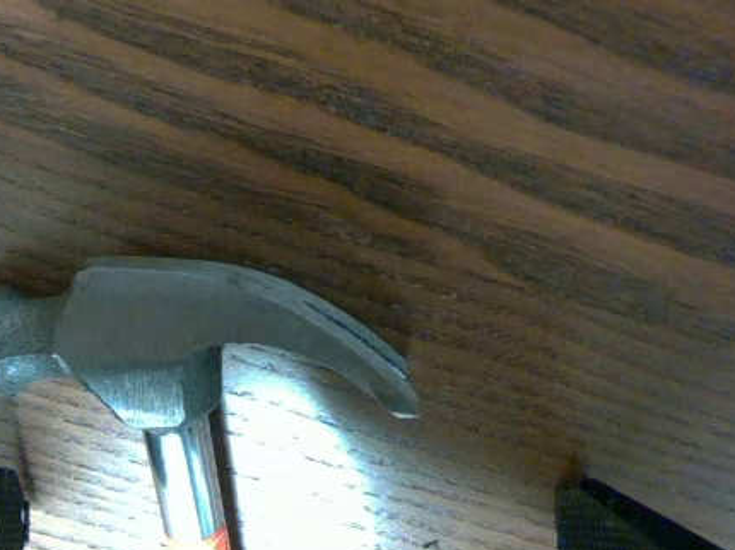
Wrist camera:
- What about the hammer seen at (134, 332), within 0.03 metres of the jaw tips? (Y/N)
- N.
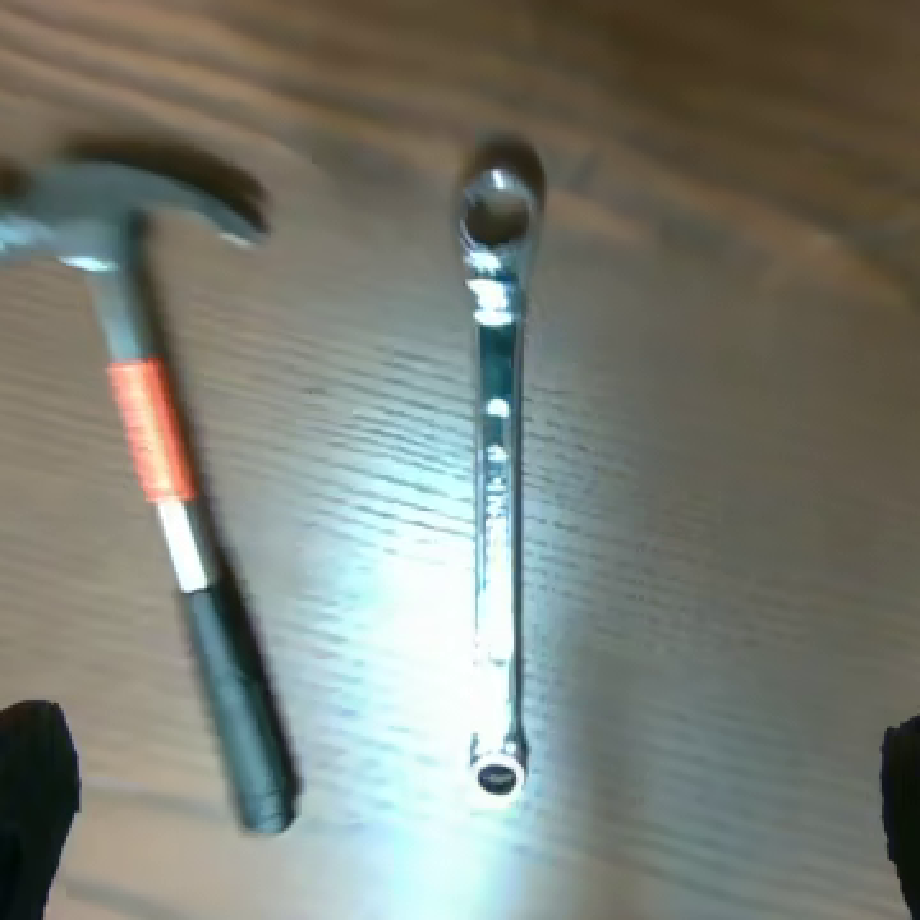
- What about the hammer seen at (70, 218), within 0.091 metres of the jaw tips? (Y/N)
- N.
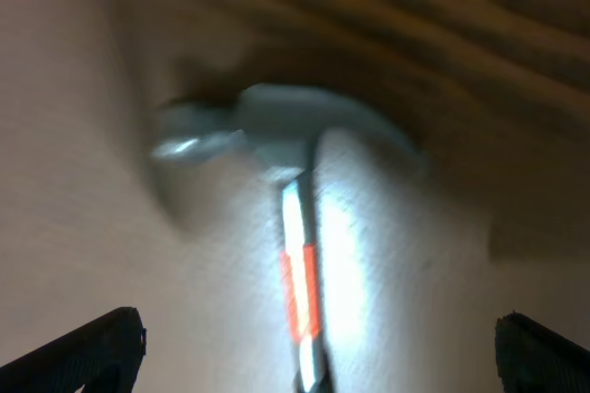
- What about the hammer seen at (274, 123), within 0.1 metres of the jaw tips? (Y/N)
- Y.
